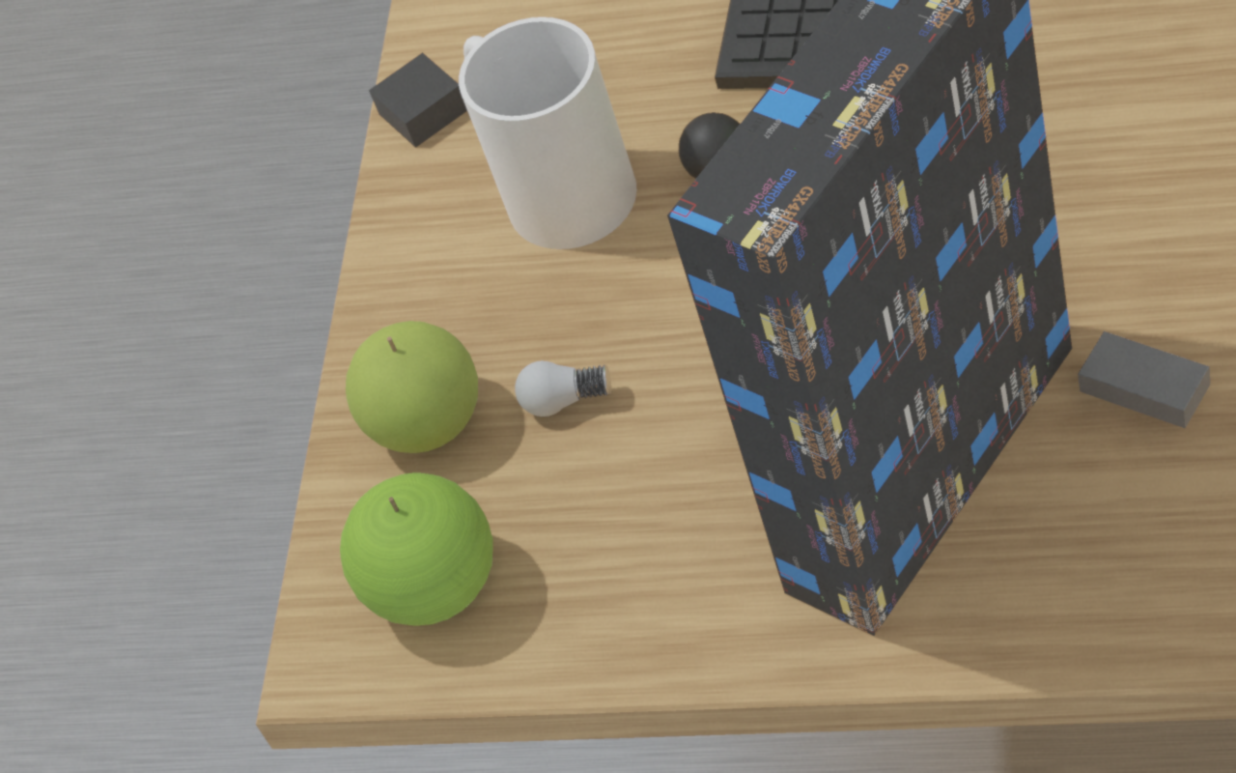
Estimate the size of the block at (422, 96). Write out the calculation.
Actual size ≈ 4.5 cm
Opposite edges: (387, 122), (450, 77)
Size in pixels = √((450 − 387)² + (122 − 77)²) = 77 px
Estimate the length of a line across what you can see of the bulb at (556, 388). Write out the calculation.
Actual size ≈ 5.0 cm
Opposite edges: (516, 388), (610, 388)
Size in pixels = 610 − 516 = 94 px
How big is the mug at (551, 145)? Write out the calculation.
Actual size ≈ 12.9 cm
Opposite edges: (511, 23), (585, 244)
Size in pixels = √((585 − 511)² + (244 − 23)²) = 233 px
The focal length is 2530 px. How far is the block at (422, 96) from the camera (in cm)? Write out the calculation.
Distance from the camera = focal length × actual size / size in pixels = 2530 × 4.5 / 77 = 147.9 cm
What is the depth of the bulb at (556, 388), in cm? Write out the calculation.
Distance from the camera = focal length × actual size / size in pixels = 2530 × 5.0 / 94 = 134.6 cm
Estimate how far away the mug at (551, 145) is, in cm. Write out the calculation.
Distance from the camera = focal length × actual size / size in pixels = 2530 × 12.9 / 233 = 140.1 cm
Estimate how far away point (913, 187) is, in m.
1.077
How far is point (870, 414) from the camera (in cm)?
112.5
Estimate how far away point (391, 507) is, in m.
1.245
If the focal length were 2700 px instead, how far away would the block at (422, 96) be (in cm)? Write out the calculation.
Distance from the camera = focal length × actual size / size in pixels = 2700 × 4.5 / 77 = 157.8 cm
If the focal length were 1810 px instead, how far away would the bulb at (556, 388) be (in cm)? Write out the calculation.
Distance from the camera = focal length × actual size / size in pixels = 1810 × 5.0 / 94 = 96.3 cm
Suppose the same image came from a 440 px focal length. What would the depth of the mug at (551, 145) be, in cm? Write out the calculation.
Distance from the camera = focal length × actual size / size in pixels = 440 × 12.9 / 233 = 24.4 cm
